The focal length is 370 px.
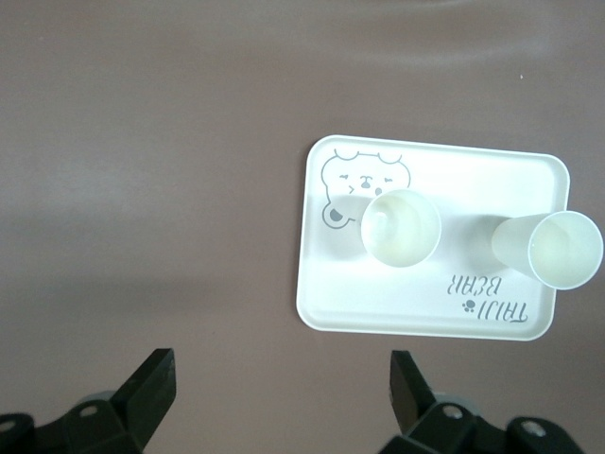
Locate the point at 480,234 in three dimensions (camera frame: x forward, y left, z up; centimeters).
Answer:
(43.0, -20.6, -0.4)

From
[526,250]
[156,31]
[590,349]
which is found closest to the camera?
[526,250]

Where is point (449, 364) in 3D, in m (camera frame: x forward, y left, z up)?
(0.442, -0.175, -0.162)

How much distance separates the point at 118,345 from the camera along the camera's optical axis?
42.0cm

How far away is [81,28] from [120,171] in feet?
0.52

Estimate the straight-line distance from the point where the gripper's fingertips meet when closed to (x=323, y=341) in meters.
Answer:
0.28

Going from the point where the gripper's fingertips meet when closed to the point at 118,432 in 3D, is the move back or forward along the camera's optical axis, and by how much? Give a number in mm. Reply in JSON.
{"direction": "back", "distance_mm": 68}

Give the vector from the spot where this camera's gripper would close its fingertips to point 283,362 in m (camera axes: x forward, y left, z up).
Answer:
(0.267, 0.016, -0.093)

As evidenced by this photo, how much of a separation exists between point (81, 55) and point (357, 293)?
40.4 centimetres

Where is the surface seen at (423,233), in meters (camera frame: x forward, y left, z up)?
(0.382, -0.124, -0.002)

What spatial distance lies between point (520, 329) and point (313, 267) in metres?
0.27

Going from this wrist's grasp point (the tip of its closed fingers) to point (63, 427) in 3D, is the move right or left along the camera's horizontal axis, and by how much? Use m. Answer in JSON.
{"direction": "left", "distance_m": 0.057}

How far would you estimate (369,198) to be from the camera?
1.378 feet

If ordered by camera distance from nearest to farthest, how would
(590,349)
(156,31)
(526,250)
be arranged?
(526,250) → (156,31) → (590,349)

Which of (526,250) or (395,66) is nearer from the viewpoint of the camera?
(526,250)

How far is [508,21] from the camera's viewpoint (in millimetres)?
415

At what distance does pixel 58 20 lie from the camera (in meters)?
0.39

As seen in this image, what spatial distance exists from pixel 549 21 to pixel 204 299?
50.9 centimetres

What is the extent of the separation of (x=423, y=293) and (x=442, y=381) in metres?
0.11

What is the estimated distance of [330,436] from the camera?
0.44m

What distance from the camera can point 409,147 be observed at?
1.364 ft

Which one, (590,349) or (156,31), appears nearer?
(156,31)

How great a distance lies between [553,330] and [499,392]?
101mm

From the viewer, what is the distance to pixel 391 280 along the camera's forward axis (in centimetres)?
42.8

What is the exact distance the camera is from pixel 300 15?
15.87 inches

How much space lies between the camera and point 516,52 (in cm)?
41.8
